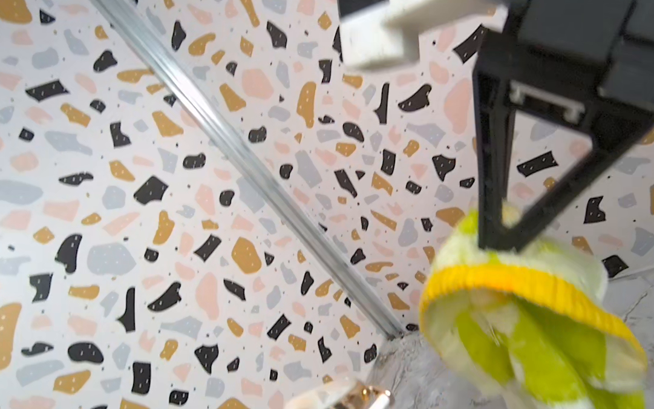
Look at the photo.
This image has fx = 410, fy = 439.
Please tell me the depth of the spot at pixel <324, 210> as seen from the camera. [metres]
Roughly 0.810 m.

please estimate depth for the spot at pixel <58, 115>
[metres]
Roughly 0.661 m.

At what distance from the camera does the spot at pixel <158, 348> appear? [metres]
Roughly 0.614 m.

